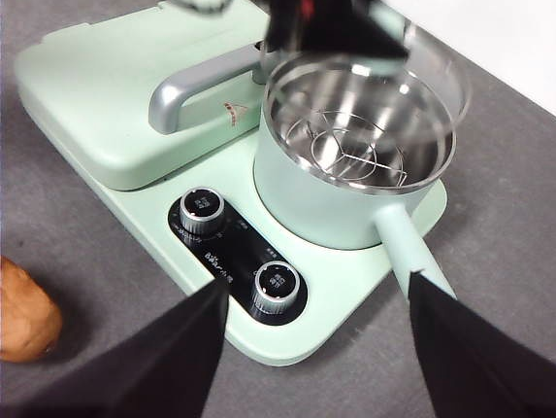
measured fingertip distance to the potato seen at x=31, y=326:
260mm
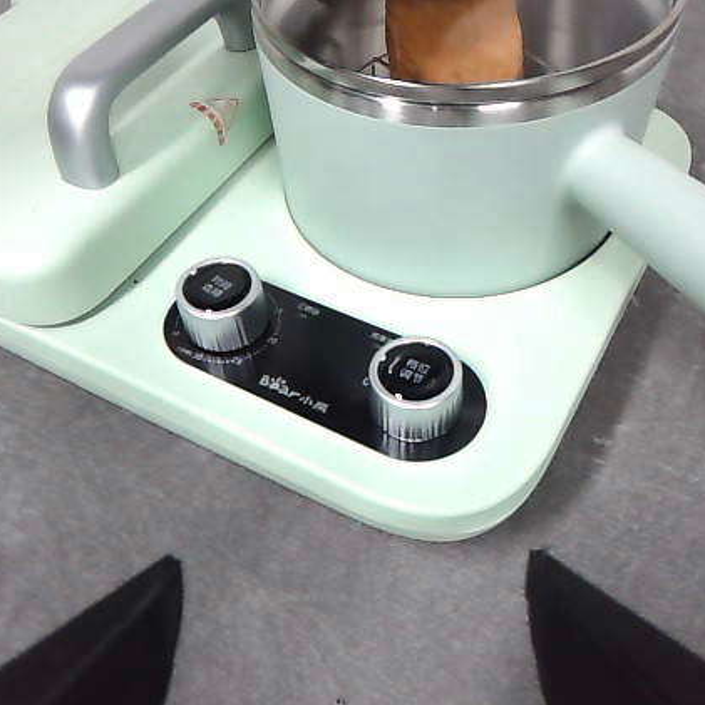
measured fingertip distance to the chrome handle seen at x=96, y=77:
244mm
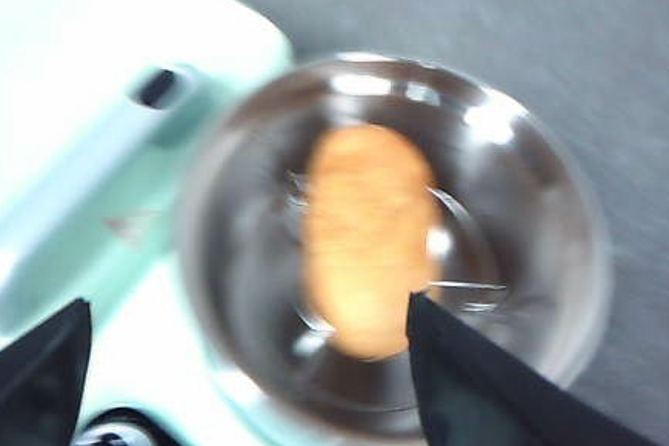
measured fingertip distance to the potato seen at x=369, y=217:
143mm
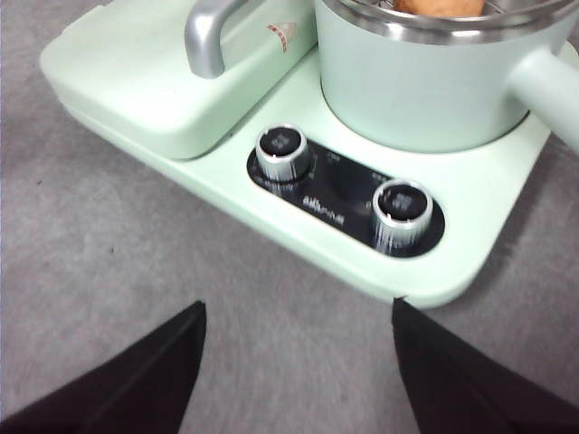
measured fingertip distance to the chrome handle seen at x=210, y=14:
212mm
